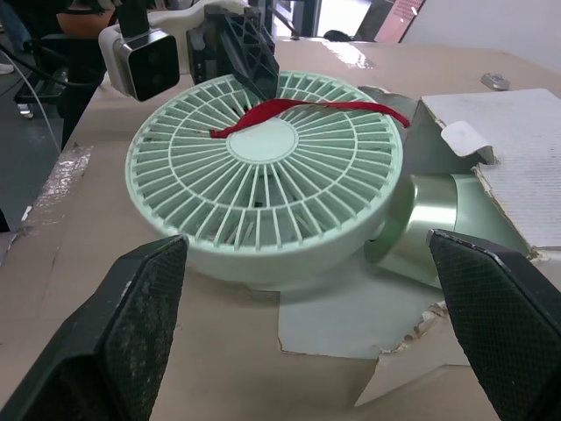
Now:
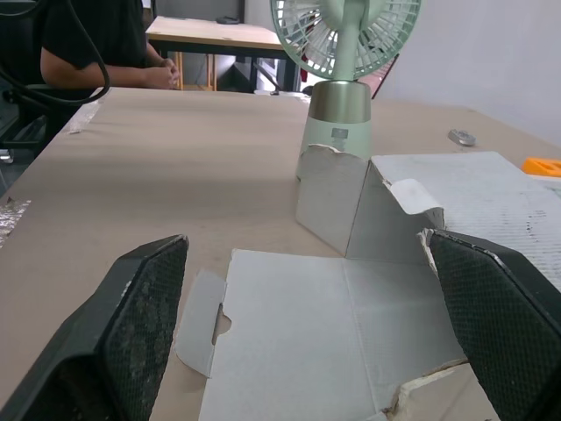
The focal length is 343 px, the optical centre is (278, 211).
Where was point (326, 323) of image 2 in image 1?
hidden
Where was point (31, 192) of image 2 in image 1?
[90, 138]
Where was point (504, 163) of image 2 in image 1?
[551, 102]
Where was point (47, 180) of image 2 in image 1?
[102, 127]
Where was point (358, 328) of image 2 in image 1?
hidden
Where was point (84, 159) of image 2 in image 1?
[130, 107]
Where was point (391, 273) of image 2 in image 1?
hidden
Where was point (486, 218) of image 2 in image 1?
[534, 152]
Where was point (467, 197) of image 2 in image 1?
[516, 134]
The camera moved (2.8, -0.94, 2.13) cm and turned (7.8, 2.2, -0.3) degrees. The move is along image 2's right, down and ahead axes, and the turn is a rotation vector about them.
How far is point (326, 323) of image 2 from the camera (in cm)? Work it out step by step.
Same point in image 1: hidden, so can't triangulate
Depth by eye ≈ 20.3 cm
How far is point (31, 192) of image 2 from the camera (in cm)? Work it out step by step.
Same point in image 1: (90, 138)
Lens distortion: small
Without the rotation = (90, 138) rotated by (-7.8, -2.2, 0.3) degrees = (77, 184)
Shift in x = 77 − 31 = 46 px
Pixels from centre = 77 − 278 = -201 px
Depth = (focal length × move right − pixels from centre × move ahead) / shift = (343 × 2.8 − (-201) × 2.13) / 46 = (960.4 − (-428.13)) / 46 = 1388.53 / 46 = 30.2 cm
